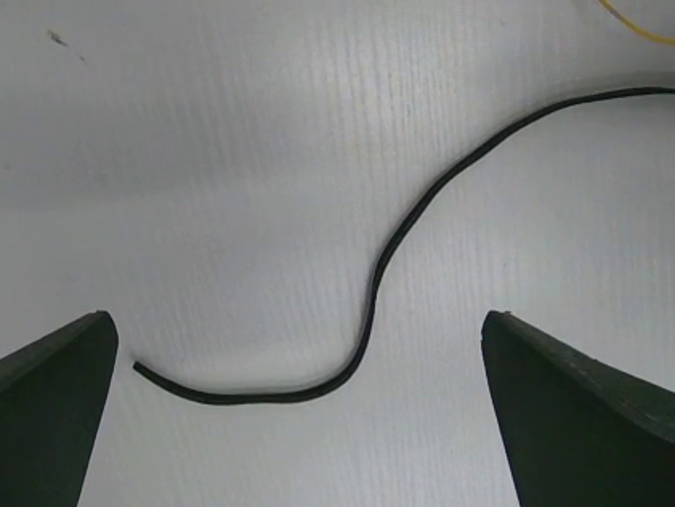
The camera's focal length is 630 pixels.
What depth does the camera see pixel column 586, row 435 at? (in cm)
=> 9.8 cm
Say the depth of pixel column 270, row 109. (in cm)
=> 23.8 cm
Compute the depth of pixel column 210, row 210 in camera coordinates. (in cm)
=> 24.5 cm
